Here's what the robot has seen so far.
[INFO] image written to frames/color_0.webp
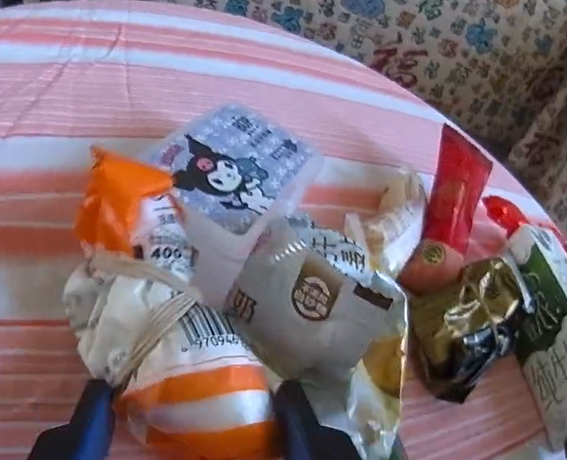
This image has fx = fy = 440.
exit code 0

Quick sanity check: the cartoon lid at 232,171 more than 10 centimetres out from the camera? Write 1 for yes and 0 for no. 1
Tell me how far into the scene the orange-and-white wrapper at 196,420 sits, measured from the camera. 9.7 centimetres
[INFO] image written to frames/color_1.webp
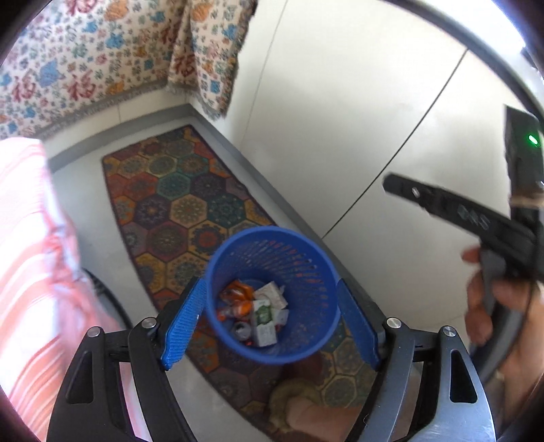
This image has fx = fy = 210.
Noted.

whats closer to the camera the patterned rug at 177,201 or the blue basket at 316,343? the blue basket
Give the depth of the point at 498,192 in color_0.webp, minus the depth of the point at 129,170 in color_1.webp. -32.8 centimetres
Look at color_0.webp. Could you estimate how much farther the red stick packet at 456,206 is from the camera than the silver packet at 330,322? 9.5 centimetres
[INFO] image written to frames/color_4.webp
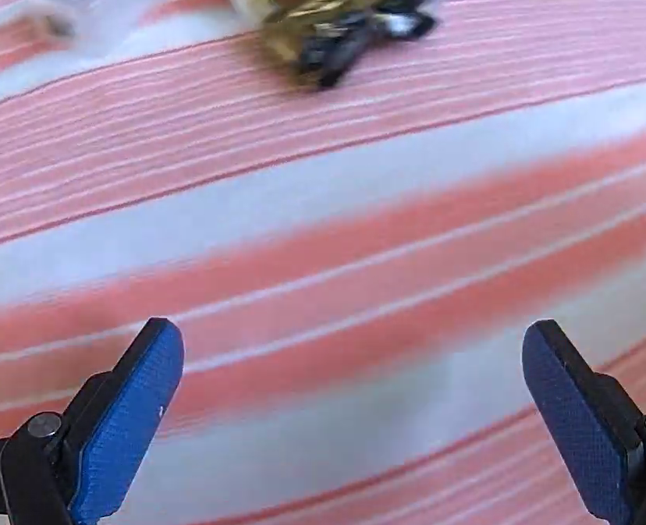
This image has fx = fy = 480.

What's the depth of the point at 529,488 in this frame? 12.2 centimetres
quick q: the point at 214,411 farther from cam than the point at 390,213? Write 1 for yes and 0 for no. 0
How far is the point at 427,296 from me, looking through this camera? 14.9 centimetres
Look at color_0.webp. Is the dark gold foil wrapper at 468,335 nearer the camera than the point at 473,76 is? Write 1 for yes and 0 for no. 1
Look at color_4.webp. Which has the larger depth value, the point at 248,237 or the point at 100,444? the point at 248,237
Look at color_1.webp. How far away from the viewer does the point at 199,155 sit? 82.2 centimetres
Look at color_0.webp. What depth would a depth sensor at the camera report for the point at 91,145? 20.4 centimetres
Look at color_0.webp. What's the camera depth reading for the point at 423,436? 16.1 centimetres
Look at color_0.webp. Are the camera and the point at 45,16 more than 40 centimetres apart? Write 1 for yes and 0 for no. 0
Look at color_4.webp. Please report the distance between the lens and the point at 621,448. 6.8 centimetres
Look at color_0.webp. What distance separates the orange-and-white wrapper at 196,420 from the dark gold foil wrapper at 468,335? 12.6 centimetres
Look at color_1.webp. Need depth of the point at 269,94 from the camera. 50.8 centimetres
